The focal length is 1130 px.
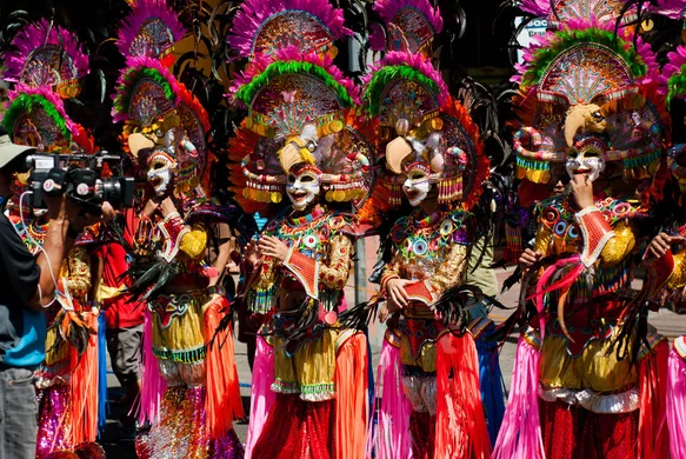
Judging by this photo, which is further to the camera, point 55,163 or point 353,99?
point 353,99

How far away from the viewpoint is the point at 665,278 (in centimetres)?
495

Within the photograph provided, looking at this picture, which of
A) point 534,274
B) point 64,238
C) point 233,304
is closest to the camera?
point 64,238

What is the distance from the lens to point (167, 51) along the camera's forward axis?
268 inches

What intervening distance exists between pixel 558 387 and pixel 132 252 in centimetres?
296

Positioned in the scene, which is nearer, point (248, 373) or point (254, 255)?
point (254, 255)

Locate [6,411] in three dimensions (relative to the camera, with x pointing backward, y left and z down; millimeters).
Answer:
(-4350, 1298, 701)

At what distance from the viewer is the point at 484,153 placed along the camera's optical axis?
5716mm

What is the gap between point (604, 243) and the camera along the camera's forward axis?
16.7 ft

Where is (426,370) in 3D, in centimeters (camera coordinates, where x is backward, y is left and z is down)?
(-575, -43, 72)

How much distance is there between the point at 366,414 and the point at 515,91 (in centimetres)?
189

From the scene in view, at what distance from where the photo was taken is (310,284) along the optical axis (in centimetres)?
586

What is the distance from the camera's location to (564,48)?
532 cm

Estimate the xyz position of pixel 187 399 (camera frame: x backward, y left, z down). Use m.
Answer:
(-6.83, 0.94, 1.03)

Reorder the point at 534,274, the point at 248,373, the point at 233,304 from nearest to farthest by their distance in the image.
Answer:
the point at 534,274
the point at 233,304
the point at 248,373

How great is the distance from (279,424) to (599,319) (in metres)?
1.91

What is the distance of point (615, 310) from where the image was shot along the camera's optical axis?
5243 mm

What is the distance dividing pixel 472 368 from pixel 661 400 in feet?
3.23

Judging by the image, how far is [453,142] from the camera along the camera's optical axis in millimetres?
5727

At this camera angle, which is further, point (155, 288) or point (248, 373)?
point (248, 373)

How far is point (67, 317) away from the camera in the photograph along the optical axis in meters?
7.03

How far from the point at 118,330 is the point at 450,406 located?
3.02 m

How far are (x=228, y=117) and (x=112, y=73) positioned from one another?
59.1 inches
